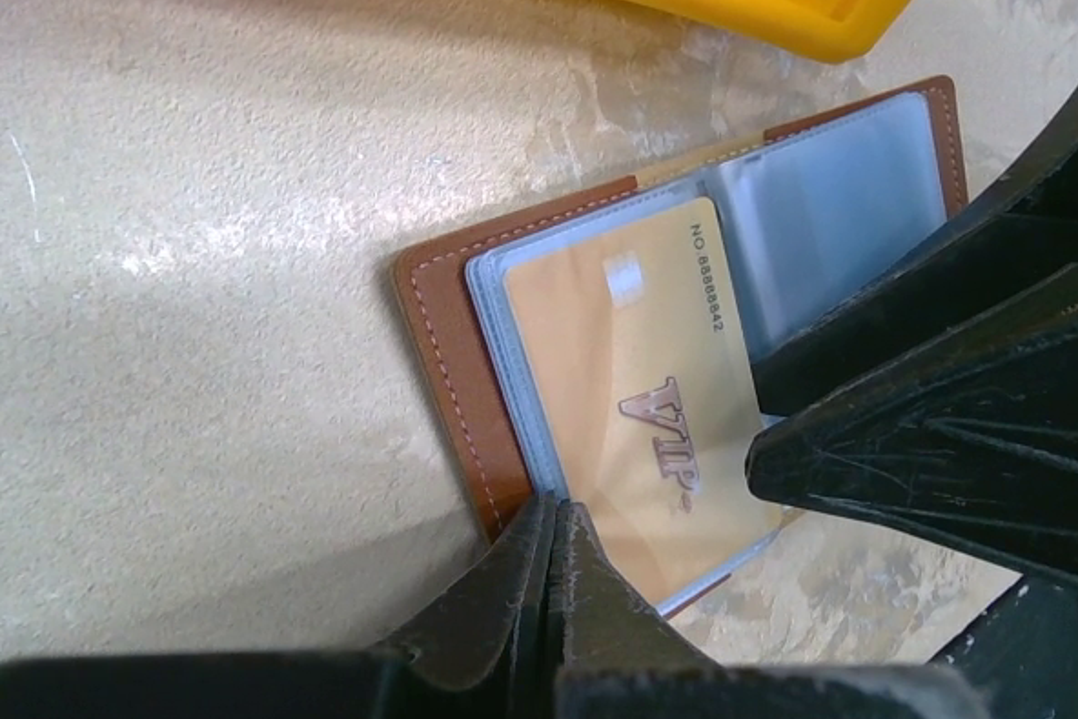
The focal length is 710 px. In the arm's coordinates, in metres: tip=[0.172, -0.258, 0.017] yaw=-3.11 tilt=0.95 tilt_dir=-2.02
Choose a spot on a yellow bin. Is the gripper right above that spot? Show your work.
Yellow bin: at (820, 6)
Spot straight below the gripper: (538, 510)
Offset right in the picture ≈ 0.045 m
Offset up in the picture ≈ 0.106 m
Picture right, in the arm's axes = (cos(yaw), sin(yaw)) = (cos(-3.11), sin(-3.11)) = (-1.000, -0.032)
Picture up, in the arm's axes = (-sin(yaw), cos(yaw)) = (0.032, -1.000)
Move = offset right × picture right + offset up × picture up = 0.045 × (-1.000, -0.032) + 0.106 × (0.032, -1.000) = (-0.042, -0.107) m
Target = tip + move = (0.172, -0.258) + (-0.042, -0.107) = (0.130, -0.365) m
Distance to move = √((-0.042)² + (-0.107)²) = 0.115 m
Lined up (within 0.02 m)? 0.115 ≥ 0.02, so no
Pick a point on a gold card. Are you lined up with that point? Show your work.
Gold card: at (629, 321)
Spot straight below the gripper: (538, 510)
Offset right in the picture ≈ 0.014 m
Offset up in the picture ≈ 0.042 m
Picture right, in the arm's axes = (cos(yaw), sin(yaw)) = (cos(-3.11), sin(-3.11)) = (-1.000, -0.032)
Picture up, in the arm's axes = (-sin(yaw), cos(yaw)) = (0.032, -1.000)
Move = offset right × picture right + offset up × picture up = 0.014 × (-1.000, -0.032) + 0.042 × (0.032, -1.000) = (-0.013, -0.042) m
Target = tip + move = (0.172, -0.258) + (-0.013, -0.042) = (0.159, -0.300) m
Distance to move = √((-0.013)² + (-0.042)²) = 0.044 m
Lined up (within 0.02 m)? 0.044 ≥ 0.02, so no
